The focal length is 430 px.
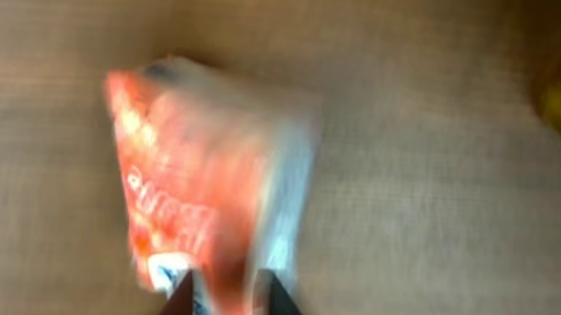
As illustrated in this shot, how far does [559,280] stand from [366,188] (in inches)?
4.57

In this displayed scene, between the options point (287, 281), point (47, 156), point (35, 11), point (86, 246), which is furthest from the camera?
point (287, 281)

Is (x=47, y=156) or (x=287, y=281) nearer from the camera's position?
(x=47, y=156)

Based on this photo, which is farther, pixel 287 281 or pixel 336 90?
pixel 287 281

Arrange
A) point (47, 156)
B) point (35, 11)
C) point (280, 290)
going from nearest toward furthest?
1. point (280, 290)
2. point (35, 11)
3. point (47, 156)

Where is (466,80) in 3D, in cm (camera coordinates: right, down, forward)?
(6.1, -2.6, 14.8)

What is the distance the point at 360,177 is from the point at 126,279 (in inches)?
3.80

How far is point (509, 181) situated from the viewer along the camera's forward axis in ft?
0.573

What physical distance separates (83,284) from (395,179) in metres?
0.124

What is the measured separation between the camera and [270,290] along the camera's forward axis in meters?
0.082

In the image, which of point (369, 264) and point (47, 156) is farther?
point (369, 264)

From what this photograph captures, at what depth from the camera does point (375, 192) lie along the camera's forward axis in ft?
0.537

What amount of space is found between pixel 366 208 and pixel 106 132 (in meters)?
0.099

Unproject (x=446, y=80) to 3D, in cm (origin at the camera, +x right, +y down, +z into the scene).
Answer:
(5.4, -2.6, 14.6)

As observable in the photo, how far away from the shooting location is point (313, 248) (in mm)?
171

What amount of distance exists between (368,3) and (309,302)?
0.123 m

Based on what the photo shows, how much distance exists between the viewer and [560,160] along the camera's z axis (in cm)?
17.5

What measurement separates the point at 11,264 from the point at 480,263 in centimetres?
19.0

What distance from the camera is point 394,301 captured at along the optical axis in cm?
19.7

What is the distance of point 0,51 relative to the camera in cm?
11.0

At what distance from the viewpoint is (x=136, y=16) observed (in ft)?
0.374

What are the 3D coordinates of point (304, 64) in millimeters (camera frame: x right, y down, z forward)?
(7, -29, 132)

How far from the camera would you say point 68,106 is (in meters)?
0.122
